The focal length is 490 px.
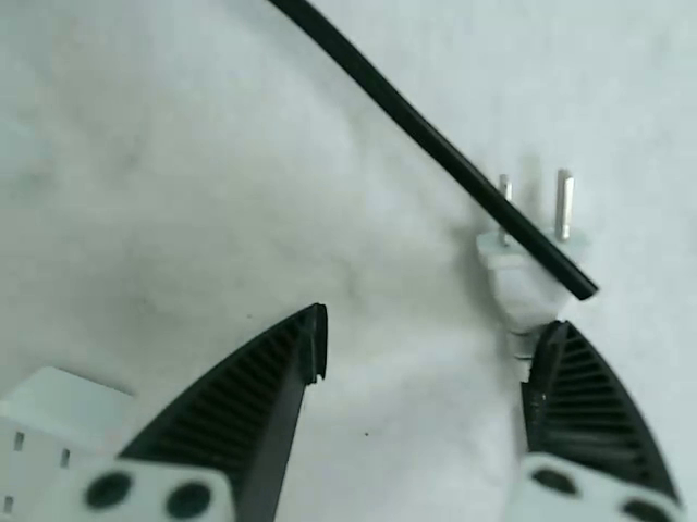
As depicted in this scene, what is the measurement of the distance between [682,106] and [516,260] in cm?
5.0

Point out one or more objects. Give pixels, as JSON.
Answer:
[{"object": "black cable", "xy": [435, 140]}]

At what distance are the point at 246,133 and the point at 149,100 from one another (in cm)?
2.5

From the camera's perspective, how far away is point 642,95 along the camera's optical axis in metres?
0.110

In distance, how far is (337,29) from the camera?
108 millimetres

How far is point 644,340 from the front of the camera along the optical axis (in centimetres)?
12.9

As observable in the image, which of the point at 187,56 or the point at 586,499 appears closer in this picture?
the point at 586,499

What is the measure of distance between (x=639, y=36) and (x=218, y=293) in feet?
0.382

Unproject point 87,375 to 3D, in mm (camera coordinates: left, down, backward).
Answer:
(76, 36, -147)

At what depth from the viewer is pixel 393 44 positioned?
0.110m

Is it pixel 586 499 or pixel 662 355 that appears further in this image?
pixel 662 355

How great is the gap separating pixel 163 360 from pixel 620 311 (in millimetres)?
124

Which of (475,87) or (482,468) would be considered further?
(482,468)

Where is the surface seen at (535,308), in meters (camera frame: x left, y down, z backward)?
(-0.045, 0.013, -0.116)

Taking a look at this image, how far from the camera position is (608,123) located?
0.367 feet

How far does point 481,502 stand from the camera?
0.150m

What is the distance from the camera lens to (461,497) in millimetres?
150

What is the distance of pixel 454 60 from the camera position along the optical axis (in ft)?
0.362
